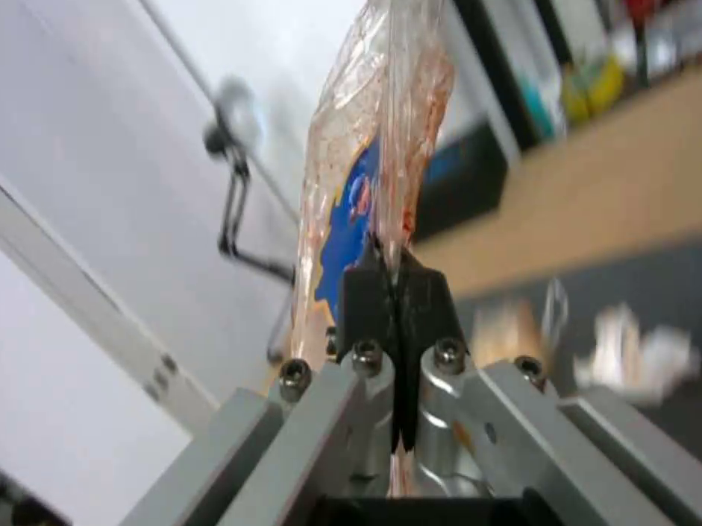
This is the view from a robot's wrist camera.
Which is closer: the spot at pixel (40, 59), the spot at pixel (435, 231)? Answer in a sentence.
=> The nearer to the camera, of the spot at pixel (40, 59) and the spot at pixel (435, 231), is the spot at pixel (435, 231).
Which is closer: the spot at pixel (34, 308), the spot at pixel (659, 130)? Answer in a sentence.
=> The nearer to the camera, of the spot at pixel (34, 308) and the spot at pixel (659, 130), is the spot at pixel (659, 130).
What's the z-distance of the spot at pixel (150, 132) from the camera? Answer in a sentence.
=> The spot at pixel (150, 132) appears at a camera distance of 103.0 centimeters.
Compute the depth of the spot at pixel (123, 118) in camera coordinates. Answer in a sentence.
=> The estimated depth of the spot at pixel (123, 118) from the camera is 100.2 centimeters.
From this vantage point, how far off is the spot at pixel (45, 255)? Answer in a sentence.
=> The spot at pixel (45, 255) sits 91.5 centimeters from the camera.
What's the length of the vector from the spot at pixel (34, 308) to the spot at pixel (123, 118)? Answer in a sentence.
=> A straight line from the spot at pixel (34, 308) to the spot at pixel (123, 118) would be 42.8 centimeters long.
